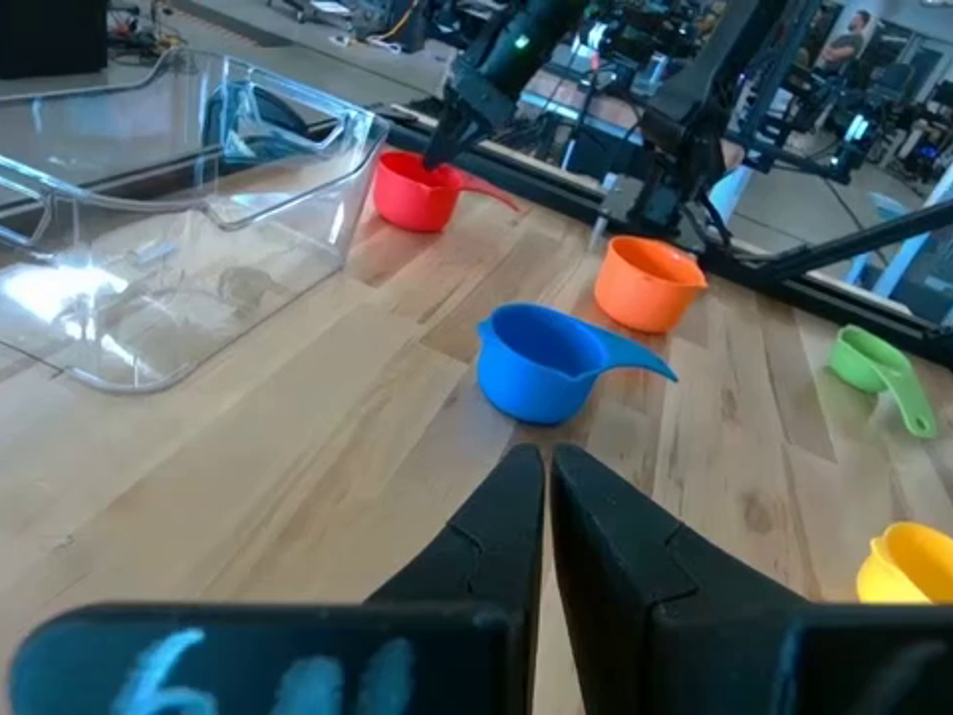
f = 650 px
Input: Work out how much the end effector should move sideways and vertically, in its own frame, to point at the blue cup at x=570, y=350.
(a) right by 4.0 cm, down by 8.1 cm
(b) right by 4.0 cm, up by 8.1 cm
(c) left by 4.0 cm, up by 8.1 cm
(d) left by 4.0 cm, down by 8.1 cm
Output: a
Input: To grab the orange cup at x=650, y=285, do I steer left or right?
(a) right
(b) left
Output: a
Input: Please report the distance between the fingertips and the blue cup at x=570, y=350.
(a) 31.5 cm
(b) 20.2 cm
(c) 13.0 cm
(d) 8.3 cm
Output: a
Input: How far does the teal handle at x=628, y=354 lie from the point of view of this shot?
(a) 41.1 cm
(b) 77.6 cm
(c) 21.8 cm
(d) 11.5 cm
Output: a
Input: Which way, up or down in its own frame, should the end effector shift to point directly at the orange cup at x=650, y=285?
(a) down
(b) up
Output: a
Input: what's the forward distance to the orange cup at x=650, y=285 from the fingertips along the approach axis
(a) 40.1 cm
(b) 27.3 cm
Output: a
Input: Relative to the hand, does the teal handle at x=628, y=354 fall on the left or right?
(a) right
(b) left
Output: a
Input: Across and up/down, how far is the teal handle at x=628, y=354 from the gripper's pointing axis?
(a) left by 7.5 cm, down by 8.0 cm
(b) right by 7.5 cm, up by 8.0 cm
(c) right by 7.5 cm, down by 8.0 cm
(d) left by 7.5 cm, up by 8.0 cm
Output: c
